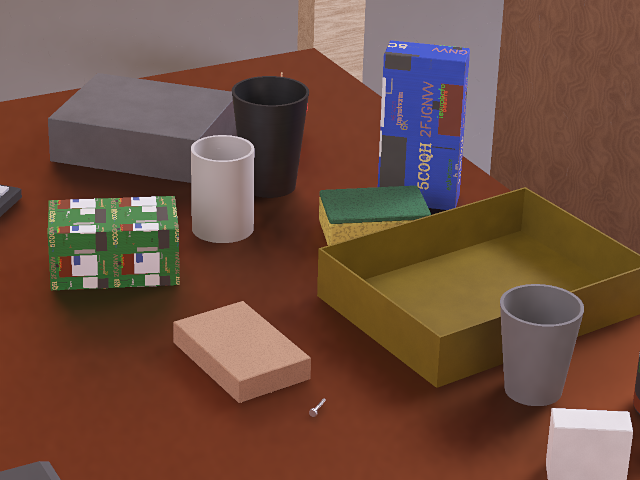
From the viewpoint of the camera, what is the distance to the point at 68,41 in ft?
13.242

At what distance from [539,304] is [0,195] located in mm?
616

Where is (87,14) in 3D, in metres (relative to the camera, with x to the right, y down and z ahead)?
(-0.586, -0.569, 4.202)

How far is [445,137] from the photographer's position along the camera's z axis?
1.765 m

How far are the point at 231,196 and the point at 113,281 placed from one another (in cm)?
15.7

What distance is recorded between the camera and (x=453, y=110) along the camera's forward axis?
68.87 inches

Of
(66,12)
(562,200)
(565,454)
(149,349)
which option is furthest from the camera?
(66,12)

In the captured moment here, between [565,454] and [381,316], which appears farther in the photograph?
[381,316]

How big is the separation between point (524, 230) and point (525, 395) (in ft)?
1.066

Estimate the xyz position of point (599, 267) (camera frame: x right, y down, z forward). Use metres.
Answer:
(0.280, 0.028, 1.668)

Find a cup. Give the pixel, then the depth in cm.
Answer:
[272, 129], 177.3 cm

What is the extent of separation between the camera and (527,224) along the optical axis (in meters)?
1.750

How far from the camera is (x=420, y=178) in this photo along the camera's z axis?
179.3cm

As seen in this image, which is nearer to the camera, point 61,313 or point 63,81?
point 61,313

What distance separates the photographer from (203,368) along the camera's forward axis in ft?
4.950

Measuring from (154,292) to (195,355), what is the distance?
0.137 m

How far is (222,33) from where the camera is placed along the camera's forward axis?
4109 mm

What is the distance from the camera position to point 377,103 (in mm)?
2057
